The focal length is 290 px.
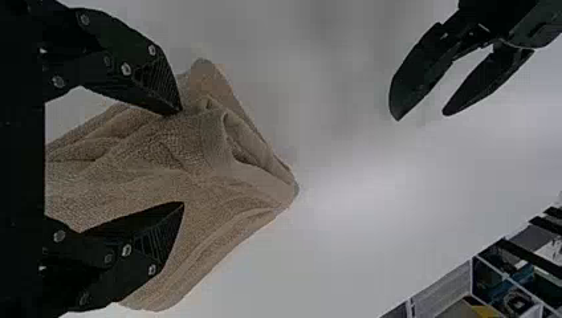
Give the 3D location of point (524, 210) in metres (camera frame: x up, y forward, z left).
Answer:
(-0.099, 0.542, -0.454)

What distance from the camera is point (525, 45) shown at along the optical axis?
243mm

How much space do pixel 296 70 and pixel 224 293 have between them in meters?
0.268

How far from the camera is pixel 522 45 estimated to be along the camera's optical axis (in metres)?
0.242

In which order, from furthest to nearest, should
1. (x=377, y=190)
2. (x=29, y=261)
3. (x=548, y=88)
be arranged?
(x=548, y=88)
(x=377, y=190)
(x=29, y=261)

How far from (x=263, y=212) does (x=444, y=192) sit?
0.306m

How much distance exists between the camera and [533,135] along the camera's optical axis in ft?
1.588

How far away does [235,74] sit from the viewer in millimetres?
272

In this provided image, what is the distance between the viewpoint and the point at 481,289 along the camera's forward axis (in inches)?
82.77

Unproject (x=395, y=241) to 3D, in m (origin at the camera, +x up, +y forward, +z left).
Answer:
(-0.126, 0.430, -0.165)

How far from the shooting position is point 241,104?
283mm

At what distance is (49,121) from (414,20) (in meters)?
0.373

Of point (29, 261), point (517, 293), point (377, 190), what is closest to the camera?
point (29, 261)

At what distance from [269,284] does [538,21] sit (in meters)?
0.372

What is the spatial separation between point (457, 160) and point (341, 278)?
0.247 metres

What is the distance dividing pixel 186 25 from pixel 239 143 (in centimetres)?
11.2

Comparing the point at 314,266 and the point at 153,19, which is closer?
the point at 153,19

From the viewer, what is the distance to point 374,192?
38.6 cm

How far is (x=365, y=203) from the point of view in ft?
1.262

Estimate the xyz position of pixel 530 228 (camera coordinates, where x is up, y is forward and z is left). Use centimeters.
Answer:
(-55.0, 221.4, -190.6)

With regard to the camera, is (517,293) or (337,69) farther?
(517,293)

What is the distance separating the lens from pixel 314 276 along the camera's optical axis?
1.272 ft

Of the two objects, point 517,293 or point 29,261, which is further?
point 517,293
